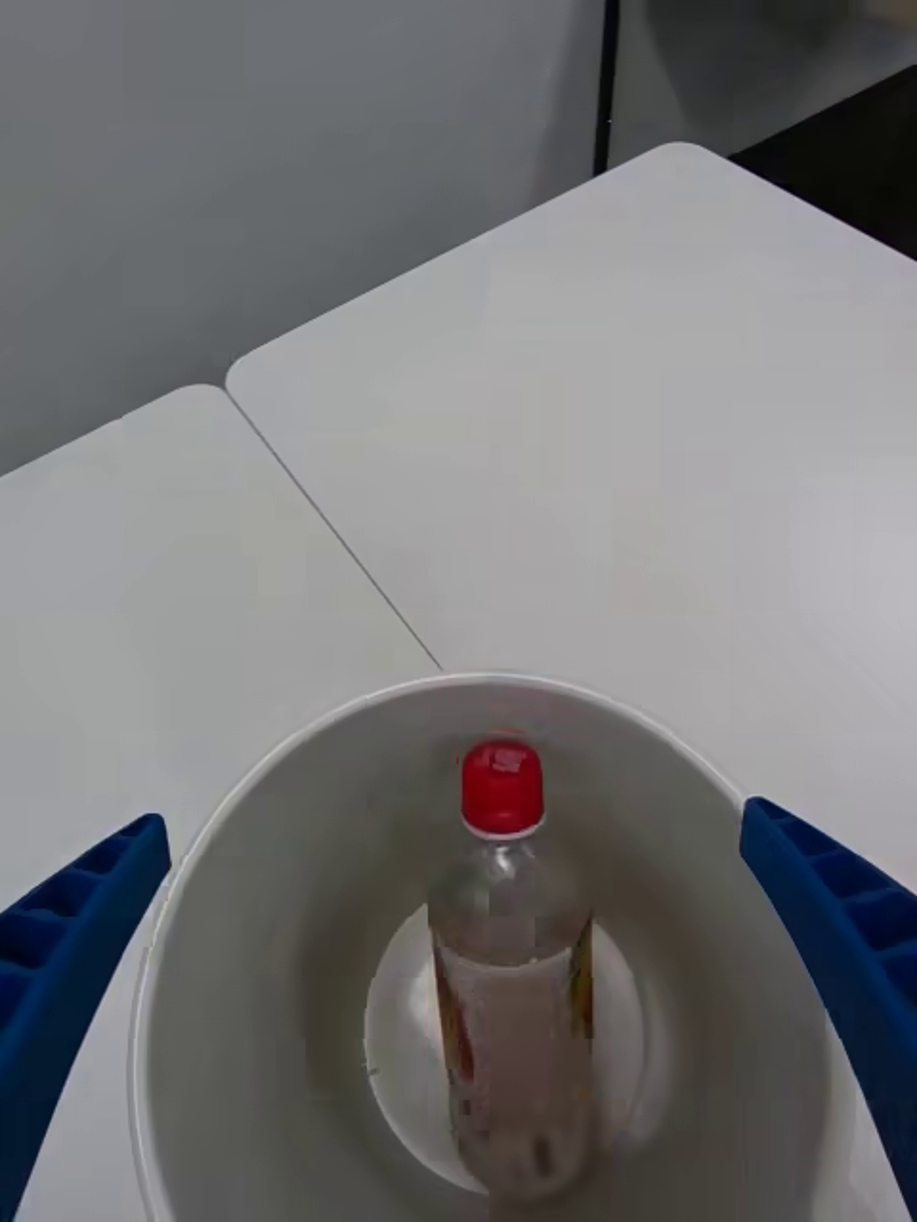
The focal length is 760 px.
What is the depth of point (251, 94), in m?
1.292
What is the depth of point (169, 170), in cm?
130.0
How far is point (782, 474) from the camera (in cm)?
58.4
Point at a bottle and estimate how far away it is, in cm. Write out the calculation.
Location: (511, 940)
Endpoints: (436, 979), (591, 962)
Span in the image = √((591 − 436)² + (979 − 962)²) = 156 px
Real span ≈ 6.2 cm
Distance from the camera = focal length × real span ÷ span in the image = 760 × 6.2 ÷ 156 = 30.2 cm
